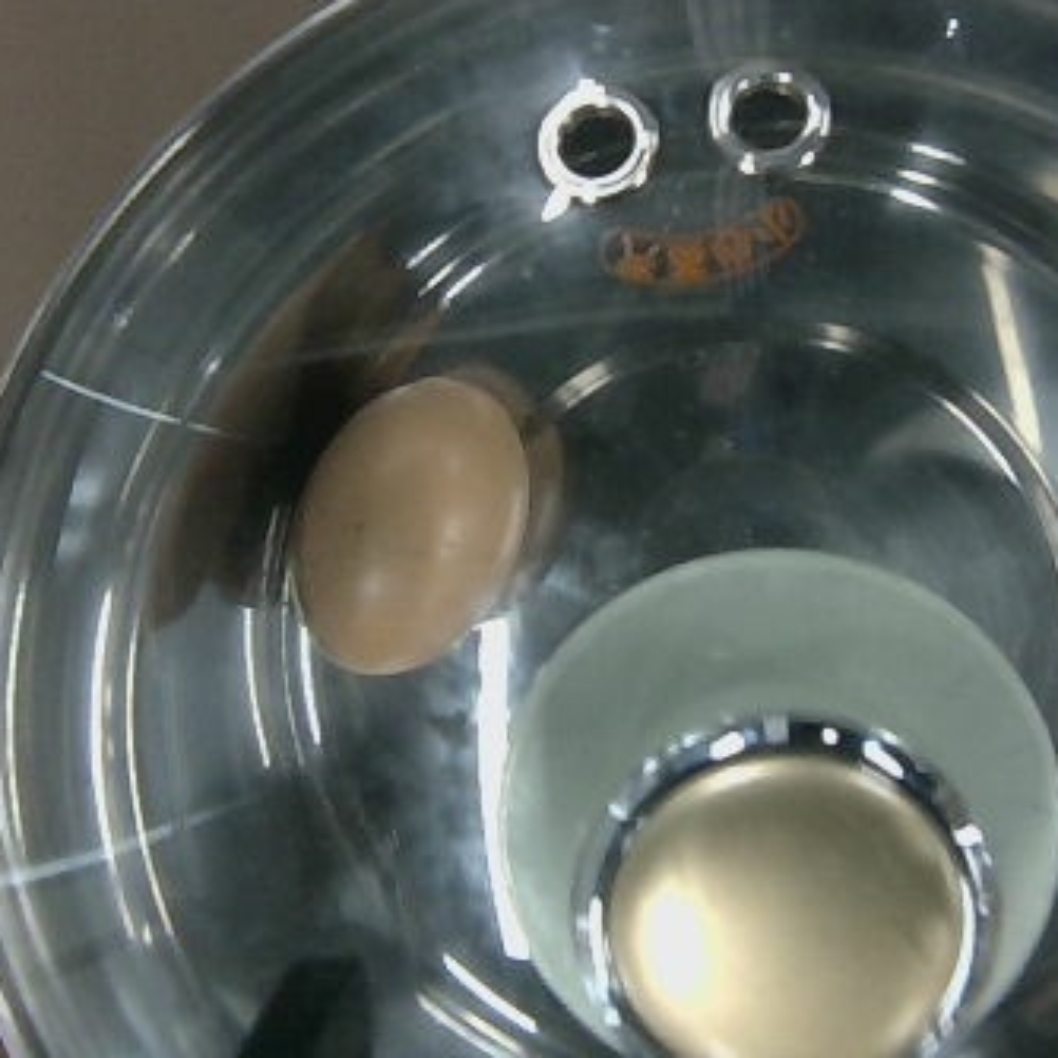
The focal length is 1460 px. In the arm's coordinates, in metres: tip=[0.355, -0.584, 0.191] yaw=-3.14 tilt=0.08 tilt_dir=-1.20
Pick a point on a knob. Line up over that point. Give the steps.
Knob: at (793, 920)
Going straight down, the gripper lands at: (812, 990)
Gap right in the image: about -0.002 m
Gap up in the image: about 0.012 m
Image right, in the arm's axes = (cos(yaw), sin(yaw)) = (cos(-3.14), sin(-3.14)) = (-1.000, -0.002)
Image up, in the arm's axes = (-sin(yaw), cos(yaw)) = (0.002, -1.000)
Move = gap right * image right + gap up * image up = -0.002 * (-1.000, -0.002) + 0.012 * (0.002, -1.000) = (0.002, -0.012) m
New position = tip + move = (0.355, -0.584) + (0.002, -0.012) = (0.357, -0.596) m
Length of the move = sqrt(0.002^2 + (-0.012)^2) = 0.012 m
Lined up to begin with (within 0.02 m)? 0.012 < 0.02, so yes
